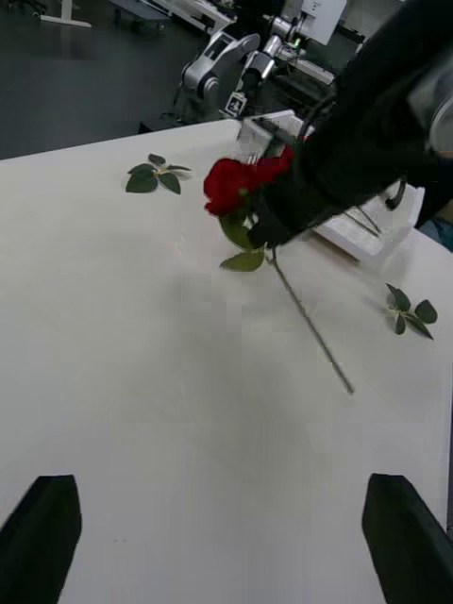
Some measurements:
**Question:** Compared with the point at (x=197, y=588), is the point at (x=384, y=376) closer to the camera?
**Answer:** no

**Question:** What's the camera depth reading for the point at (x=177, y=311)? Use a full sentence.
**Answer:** The distance from the camera to the point at (x=177, y=311) comes out to 45.7cm.

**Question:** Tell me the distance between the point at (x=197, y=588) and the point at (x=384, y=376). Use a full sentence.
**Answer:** Measured point to point, the point at (x=197, y=588) and the point at (x=384, y=376) are 36.0cm apart.

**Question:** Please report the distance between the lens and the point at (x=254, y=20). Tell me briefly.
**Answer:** Measured from the camera, the point at (x=254, y=20) is 191.1cm away.

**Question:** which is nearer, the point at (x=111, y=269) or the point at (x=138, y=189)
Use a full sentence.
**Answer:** Of the point at (x=111, y=269) and the point at (x=138, y=189), nearest the camera position is the point at (x=111, y=269).

